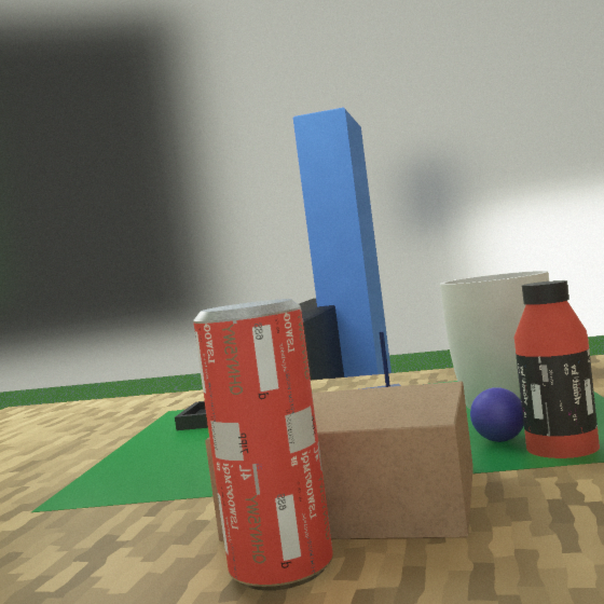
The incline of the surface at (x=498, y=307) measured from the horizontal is 89°.
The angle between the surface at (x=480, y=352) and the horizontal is 86°.
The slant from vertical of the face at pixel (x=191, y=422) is 1°.
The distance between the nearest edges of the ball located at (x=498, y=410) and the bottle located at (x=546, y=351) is 0.4 cm.
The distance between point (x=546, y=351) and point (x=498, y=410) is 6.4 cm.
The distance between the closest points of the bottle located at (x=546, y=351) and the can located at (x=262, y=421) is 18.4 cm.
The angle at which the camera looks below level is 3°.
